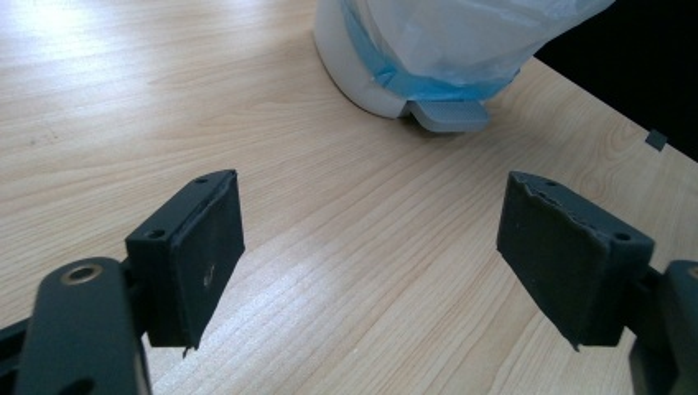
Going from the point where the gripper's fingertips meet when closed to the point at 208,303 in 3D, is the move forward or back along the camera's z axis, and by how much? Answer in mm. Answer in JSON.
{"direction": "back", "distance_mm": 22}

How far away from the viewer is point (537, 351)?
0.701 feet

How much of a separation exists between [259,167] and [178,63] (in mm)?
125

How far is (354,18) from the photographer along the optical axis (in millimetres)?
268

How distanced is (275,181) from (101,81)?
0.484 feet

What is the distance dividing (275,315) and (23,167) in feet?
0.538

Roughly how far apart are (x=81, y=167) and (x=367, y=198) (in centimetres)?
17.7

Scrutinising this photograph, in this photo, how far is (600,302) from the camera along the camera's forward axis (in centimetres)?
7.2

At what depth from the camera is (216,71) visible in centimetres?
29.4

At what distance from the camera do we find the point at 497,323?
0.717 feet

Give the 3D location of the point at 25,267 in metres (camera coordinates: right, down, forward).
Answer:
(-0.153, 0.033, 0.168)

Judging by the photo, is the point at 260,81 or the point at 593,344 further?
the point at 260,81

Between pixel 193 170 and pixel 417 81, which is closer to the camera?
pixel 193 170

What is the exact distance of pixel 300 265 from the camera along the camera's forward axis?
207 millimetres

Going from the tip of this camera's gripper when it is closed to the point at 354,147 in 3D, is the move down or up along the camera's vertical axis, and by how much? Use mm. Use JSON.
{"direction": "up", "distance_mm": 35}

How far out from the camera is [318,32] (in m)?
0.339

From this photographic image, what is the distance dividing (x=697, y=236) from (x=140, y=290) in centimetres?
45.7

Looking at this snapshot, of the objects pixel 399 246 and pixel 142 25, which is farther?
pixel 142 25

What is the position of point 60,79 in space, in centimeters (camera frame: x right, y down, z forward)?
(-19.9, -8.1, 24.4)

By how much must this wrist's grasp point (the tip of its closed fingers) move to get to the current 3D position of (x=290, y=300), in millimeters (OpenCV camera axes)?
(-36, 60, 85)

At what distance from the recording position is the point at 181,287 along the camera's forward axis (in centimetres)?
7.3

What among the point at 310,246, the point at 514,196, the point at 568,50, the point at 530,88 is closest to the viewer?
the point at 514,196

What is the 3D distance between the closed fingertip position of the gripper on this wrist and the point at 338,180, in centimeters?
14.9

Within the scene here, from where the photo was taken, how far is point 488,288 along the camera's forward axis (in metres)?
0.233

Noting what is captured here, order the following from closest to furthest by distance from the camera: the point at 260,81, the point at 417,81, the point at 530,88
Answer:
the point at 417,81 → the point at 260,81 → the point at 530,88

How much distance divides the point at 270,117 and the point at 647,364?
26.0 cm

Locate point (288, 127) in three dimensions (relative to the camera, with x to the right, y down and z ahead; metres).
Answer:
(-0.046, -0.054, 0.277)
